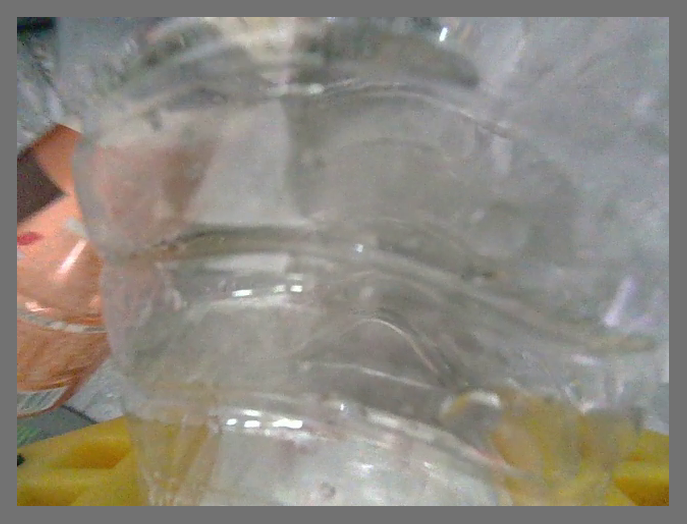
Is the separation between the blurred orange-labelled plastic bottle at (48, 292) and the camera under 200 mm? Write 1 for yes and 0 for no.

1

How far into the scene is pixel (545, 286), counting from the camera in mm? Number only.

106

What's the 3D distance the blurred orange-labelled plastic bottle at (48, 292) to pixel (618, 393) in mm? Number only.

155

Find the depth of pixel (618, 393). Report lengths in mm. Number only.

105

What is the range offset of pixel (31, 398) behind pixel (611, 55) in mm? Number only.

37

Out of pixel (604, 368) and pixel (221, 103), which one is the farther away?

pixel (221, 103)

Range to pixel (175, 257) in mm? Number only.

125

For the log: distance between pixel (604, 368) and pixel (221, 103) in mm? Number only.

137

